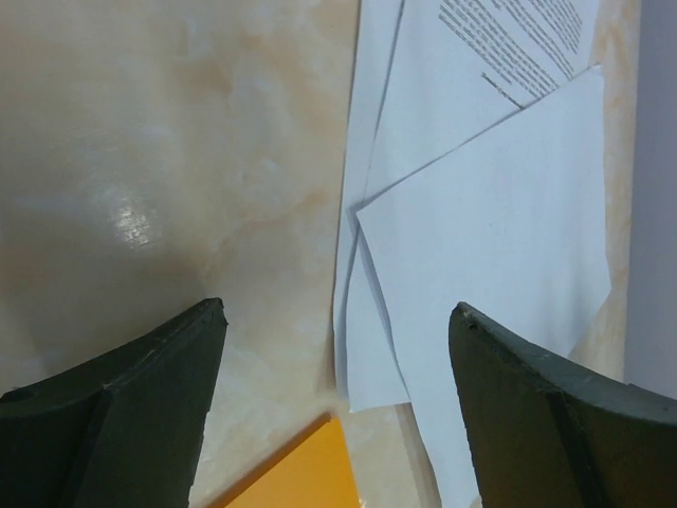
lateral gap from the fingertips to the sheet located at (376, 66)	1.8 cm right
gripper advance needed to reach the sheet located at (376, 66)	9.7 cm
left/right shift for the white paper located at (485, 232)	8.7 cm right
